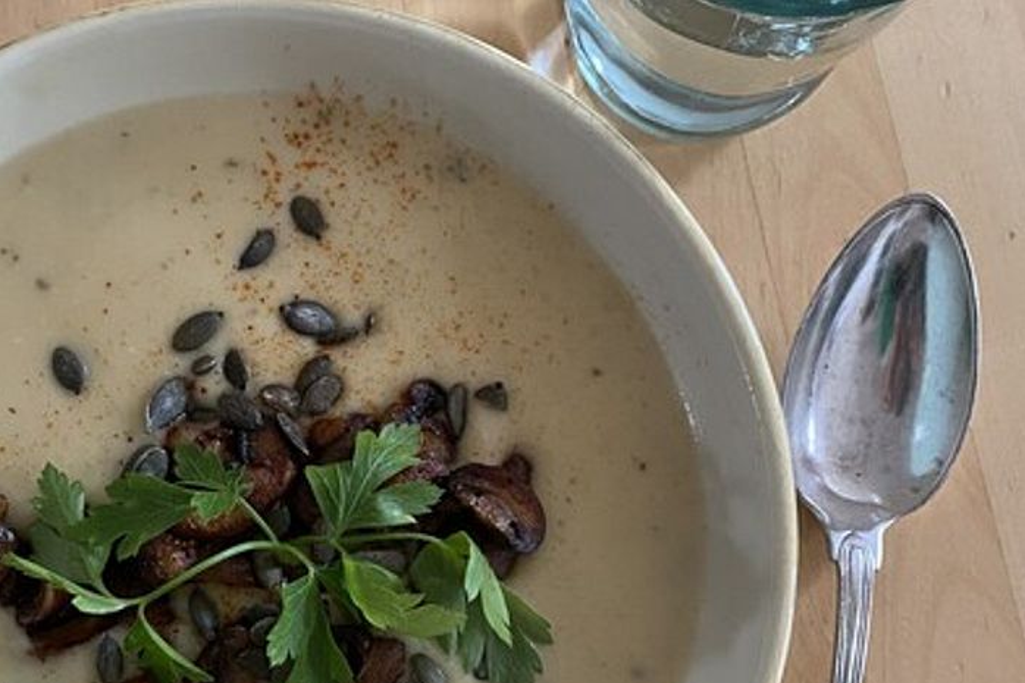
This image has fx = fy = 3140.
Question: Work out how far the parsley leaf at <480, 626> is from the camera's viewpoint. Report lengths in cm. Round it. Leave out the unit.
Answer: 52

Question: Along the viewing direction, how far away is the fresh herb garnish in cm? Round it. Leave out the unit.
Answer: 52

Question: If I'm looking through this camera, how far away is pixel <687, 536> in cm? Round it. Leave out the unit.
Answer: 54

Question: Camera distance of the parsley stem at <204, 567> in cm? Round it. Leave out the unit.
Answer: 52

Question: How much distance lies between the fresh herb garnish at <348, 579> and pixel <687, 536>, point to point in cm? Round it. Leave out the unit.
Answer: 6

